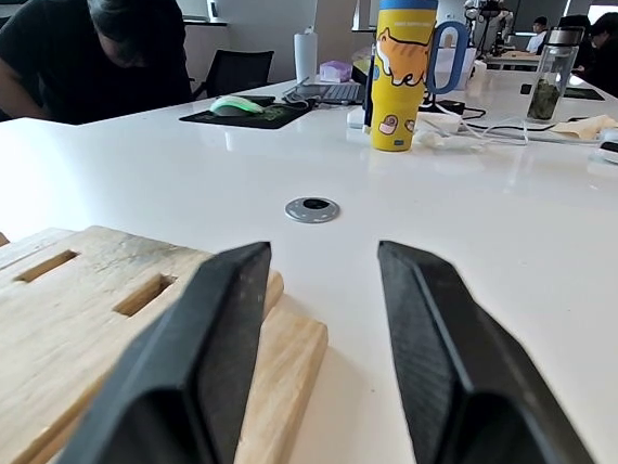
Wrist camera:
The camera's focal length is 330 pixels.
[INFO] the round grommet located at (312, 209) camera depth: 13.5 inches
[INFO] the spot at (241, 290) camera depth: 2.9 inches
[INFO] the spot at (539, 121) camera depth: 27.9 inches
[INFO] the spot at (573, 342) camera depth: 7.5 inches
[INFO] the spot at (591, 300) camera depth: 8.8 inches
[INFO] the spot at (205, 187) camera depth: 16.0 inches
